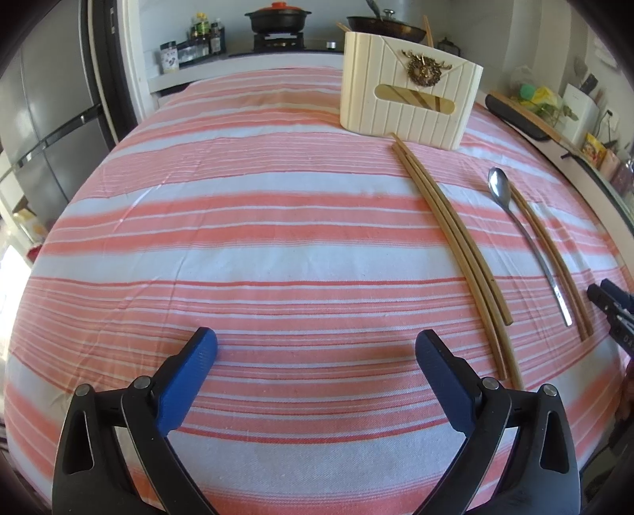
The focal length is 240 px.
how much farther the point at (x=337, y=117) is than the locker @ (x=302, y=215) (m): not in the image
cream ribbed utensil holder pixel: (x=410, y=101)
can see the table: yes
